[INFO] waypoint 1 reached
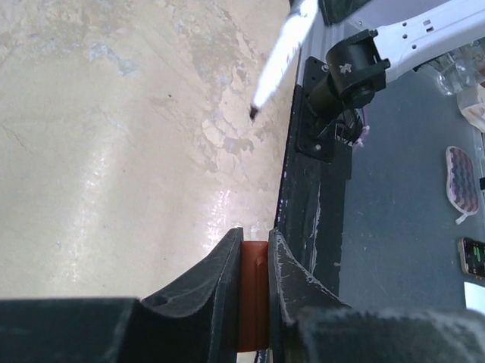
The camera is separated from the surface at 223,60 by 0.509 m.
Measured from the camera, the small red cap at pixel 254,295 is 0.118 m away.
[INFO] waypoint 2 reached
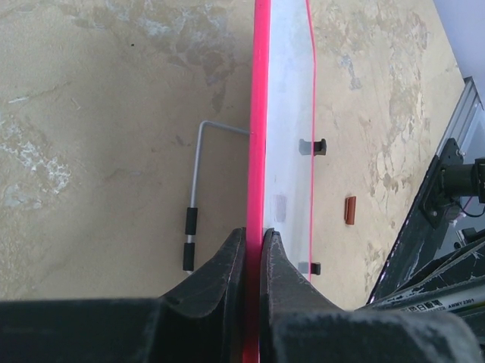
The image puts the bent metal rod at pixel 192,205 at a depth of 0.329 m.
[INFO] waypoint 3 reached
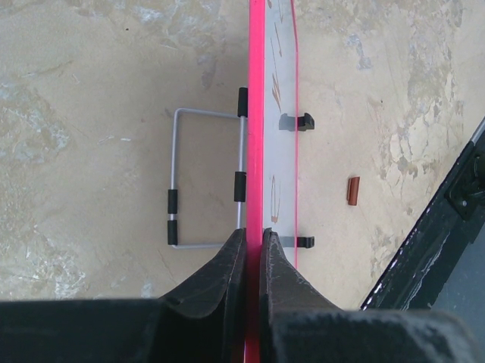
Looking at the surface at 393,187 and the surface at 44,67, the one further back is the surface at 393,187.
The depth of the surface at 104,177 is 0.339 m.
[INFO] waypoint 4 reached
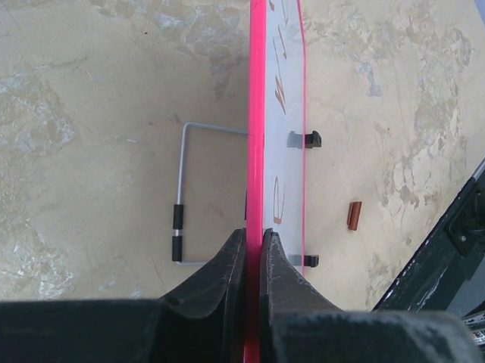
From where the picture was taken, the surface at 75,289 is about 0.316 m away.
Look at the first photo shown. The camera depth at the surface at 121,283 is 0.355 m.
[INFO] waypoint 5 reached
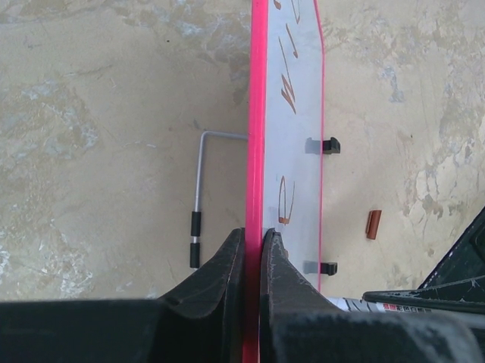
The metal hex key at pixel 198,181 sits 0.362 m from the camera.
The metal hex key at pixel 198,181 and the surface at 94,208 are 0.105 m apart.
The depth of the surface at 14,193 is 0.311 m.
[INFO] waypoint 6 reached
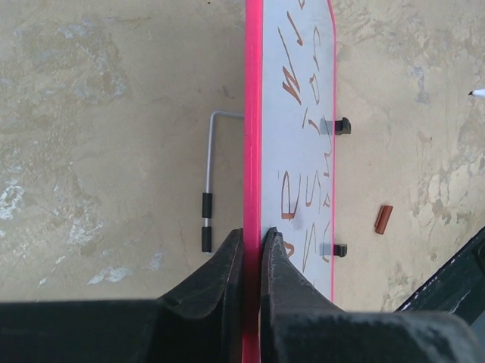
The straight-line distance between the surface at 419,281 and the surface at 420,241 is 0.060 m.
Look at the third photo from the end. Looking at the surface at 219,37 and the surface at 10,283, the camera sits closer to the surface at 10,283.
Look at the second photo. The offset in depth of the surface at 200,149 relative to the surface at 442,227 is -0.277 m.
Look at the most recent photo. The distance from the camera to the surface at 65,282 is 0.311 m.
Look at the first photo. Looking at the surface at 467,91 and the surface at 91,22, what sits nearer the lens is the surface at 91,22.
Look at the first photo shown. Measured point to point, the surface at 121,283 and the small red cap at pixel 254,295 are 0.279 m apart.
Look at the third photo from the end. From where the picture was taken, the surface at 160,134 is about 0.354 m away.
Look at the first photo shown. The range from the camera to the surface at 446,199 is 0.630 m.
